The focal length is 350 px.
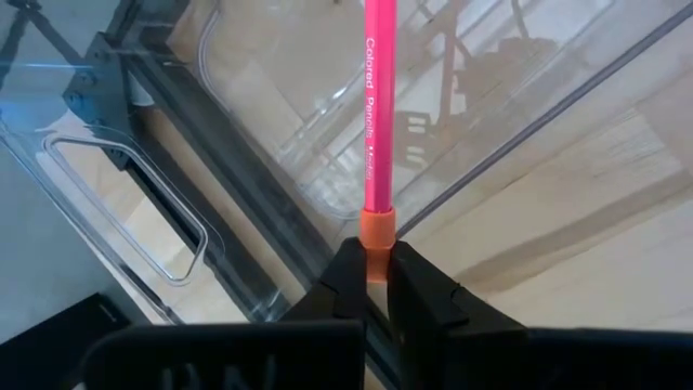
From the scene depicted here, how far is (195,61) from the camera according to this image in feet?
0.714

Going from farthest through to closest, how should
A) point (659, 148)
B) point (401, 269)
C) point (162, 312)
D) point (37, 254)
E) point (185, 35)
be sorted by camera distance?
point (37, 254) → point (162, 312) → point (185, 35) → point (659, 148) → point (401, 269)

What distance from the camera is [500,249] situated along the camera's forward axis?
18.6cm

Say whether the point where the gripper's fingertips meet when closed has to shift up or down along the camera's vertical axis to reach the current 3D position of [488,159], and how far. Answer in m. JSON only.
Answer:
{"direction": "up", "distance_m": 0.039}

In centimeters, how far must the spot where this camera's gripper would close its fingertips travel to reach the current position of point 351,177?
10.0

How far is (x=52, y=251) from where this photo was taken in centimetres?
191.4

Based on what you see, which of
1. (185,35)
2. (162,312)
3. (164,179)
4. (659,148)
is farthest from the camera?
(162,312)

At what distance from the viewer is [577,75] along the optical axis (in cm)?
15.3

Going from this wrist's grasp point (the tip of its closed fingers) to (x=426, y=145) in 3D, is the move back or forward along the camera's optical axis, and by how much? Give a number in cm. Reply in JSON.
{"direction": "forward", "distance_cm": 7.5}

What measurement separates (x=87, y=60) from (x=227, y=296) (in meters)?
0.179

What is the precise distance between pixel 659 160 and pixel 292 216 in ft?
0.612

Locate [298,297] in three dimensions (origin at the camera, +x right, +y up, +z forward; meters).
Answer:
(-0.035, -0.067, 0.236)

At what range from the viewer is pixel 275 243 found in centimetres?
21.5

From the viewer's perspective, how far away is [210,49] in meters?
0.212

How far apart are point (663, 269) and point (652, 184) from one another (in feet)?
0.137

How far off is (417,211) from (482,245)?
1.53 inches

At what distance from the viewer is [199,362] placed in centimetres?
3.5

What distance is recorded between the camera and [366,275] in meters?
0.078

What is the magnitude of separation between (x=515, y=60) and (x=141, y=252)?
29.4 cm

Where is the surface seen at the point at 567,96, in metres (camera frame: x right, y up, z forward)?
(0.098, 0.046, 0.157)

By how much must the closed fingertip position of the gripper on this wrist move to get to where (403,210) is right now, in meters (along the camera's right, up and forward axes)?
(0.020, 0.012, 0.090)

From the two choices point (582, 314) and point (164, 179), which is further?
point (164, 179)

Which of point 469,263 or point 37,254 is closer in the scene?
point 469,263

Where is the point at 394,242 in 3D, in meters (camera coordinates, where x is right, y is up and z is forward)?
(0.013, -0.012, 0.099)

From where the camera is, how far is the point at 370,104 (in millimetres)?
87

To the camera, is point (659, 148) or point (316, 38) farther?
point (316, 38)

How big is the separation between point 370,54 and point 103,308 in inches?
90.26
